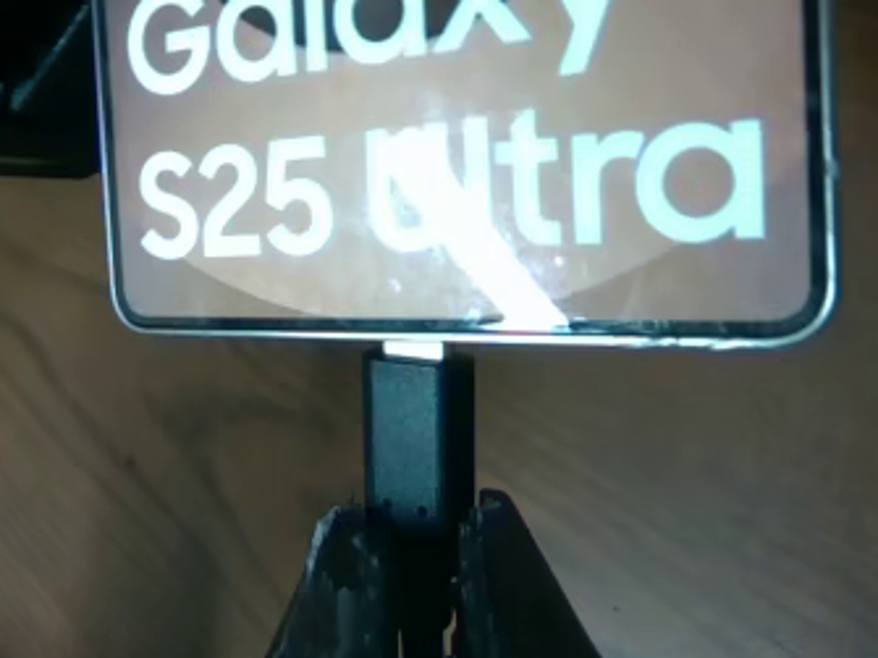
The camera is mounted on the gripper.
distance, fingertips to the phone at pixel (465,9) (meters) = 0.061
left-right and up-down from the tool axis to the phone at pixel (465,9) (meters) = right 0.007, up 0.060
